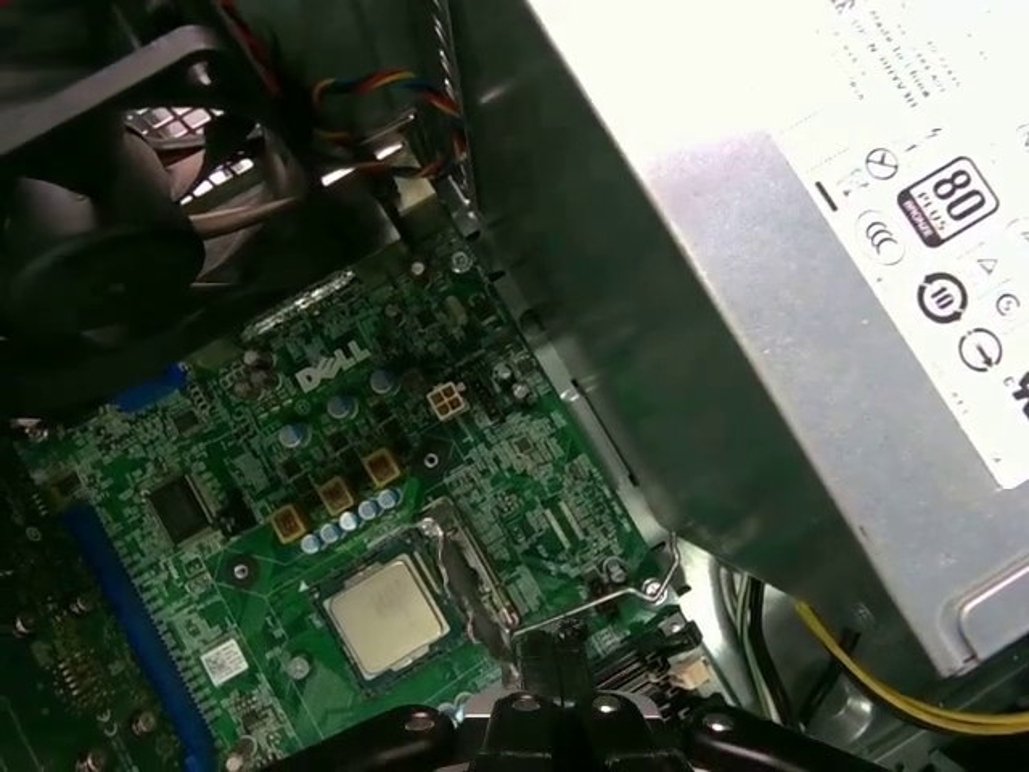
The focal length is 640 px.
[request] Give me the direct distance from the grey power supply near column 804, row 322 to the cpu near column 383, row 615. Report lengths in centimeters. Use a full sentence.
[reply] Measured point to point, the grey power supply near column 804, row 322 and the cpu near column 383, row 615 are 17.3 centimeters apart.
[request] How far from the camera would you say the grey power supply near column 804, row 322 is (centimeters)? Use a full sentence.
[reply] The range from the camera to the grey power supply near column 804, row 322 is 8.3 centimeters.
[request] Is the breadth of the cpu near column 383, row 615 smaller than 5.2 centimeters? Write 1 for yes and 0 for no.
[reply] 1
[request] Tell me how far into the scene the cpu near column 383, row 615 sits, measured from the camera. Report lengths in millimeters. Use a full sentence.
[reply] Relative to the camera, the cpu near column 383, row 615 sits at a depth of 211 millimeters.
